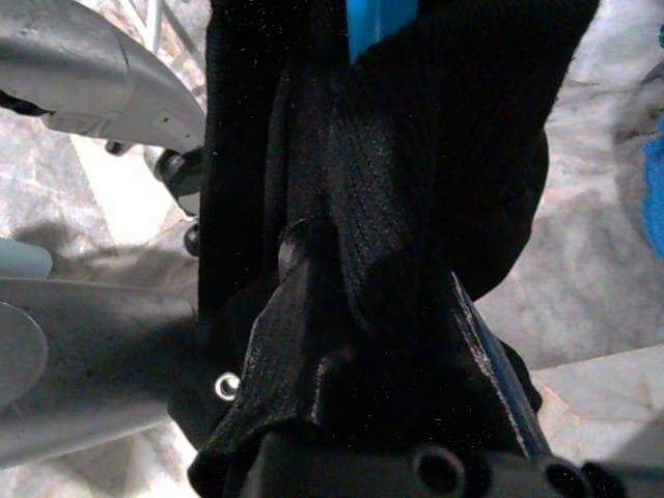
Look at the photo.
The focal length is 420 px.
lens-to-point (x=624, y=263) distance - 79 cm
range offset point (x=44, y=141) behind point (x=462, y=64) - 85 cm
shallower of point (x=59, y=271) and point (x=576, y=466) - point (x=576, y=466)
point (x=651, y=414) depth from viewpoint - 72 cm
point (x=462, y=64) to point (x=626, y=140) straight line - 102 cm
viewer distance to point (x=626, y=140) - 86 cm
